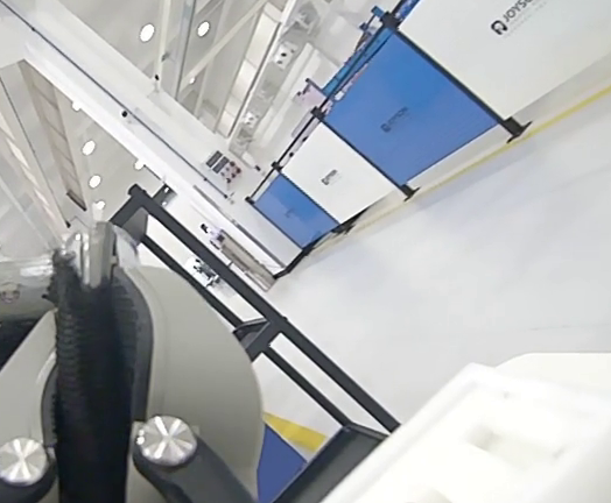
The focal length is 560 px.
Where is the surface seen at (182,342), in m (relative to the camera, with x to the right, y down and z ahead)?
(-0.023, 0.017, 0.101)

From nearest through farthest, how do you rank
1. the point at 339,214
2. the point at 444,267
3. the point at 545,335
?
the point at 545,335, the point at 444,267, the point at 339,214

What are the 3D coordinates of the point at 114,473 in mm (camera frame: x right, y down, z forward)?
(-36, 43, 99)

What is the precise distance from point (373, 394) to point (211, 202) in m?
2.648

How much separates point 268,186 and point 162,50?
2.038 meters

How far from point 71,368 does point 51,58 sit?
4.824 m

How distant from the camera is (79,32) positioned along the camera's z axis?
430.4cm

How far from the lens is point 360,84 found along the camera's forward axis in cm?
482.5

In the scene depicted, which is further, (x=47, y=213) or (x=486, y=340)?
(x=47, y=213)

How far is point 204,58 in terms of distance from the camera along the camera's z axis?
6.876m

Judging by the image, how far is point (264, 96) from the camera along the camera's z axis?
6.905 metres

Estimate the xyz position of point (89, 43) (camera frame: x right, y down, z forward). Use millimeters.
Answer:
(-1695, -1683, 4336)

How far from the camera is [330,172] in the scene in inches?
226.73

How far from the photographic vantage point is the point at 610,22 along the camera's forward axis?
334.9 cm

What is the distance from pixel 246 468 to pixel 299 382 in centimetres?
128.7

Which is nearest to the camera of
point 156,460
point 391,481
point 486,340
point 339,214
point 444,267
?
point 156,460

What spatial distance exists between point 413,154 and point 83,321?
16.578ft

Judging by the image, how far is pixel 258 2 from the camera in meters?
7.037

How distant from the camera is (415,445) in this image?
1.797ft

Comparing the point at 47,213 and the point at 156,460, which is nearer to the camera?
the point at 156,460

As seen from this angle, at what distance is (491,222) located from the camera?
10.742ft

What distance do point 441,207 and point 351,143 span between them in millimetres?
1350

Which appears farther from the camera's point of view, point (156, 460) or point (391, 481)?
point (391, 481)
